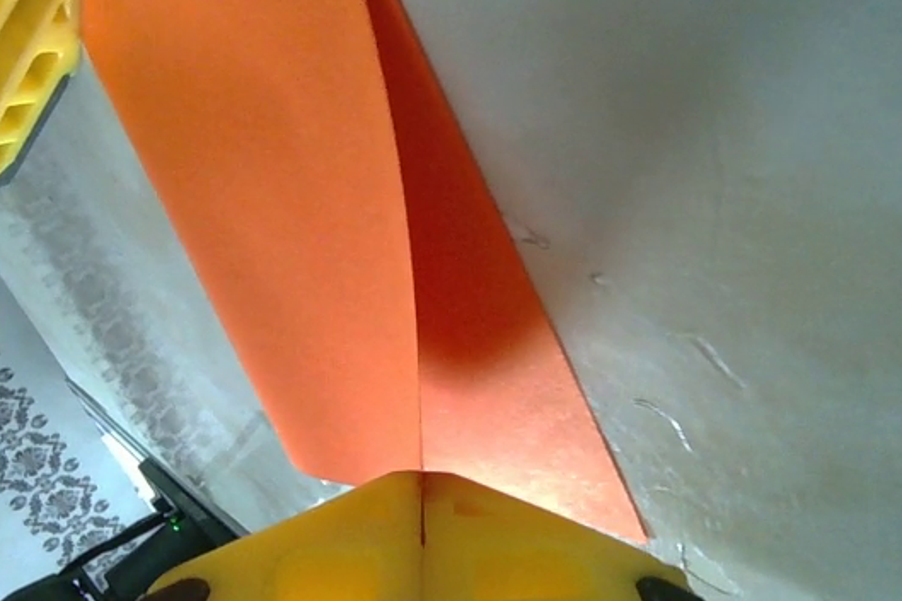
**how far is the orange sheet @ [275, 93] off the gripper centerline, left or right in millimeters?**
It comes to 21 mm to the left.

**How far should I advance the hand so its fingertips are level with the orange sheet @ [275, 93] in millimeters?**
It's 29 mm.

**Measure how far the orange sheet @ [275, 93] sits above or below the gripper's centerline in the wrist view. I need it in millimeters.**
Nudge it 51 mm up.

